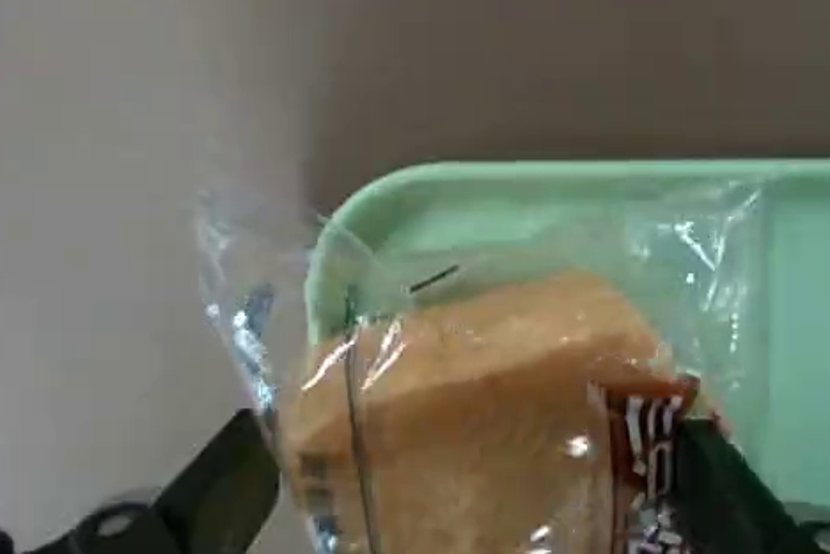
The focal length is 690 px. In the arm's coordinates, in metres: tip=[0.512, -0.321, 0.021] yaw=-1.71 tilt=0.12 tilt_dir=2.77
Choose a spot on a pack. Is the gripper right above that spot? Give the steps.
Pack: pixel (481, 435)
Where the gripper would land: (482, 421)
Gap right in the picture ≈ 0.002 m
Gap up in the picture ≈ 0.013 m (measured parallel to the ground, though from here the point appears below the landing spot)
Picture right, in the arm's axes = (cos(yaw), sin(yaw)) = (cos(-1.71), sin(-1.71)) = (-0.139, -0.990)
Picture up, in the arm's axes = (-sin(yaw), cos(yaw)) = (0.990, -0.139)
Move = gap right × picture right + gap up × picture up = 0.002 × (-0.139, -0.990) + 0.013 × (0.990, -0.139) = (0.013, -0.004) m
Goal = tip + move = (0.512, -0.321) + (0.013, -0.004) = (0.525, -0.325) m
Distance to move = √(0.013² + (-0.004)²) = 0.014 m
Lined up (within 0.02 m)? 0.014 < 0.02, so yes
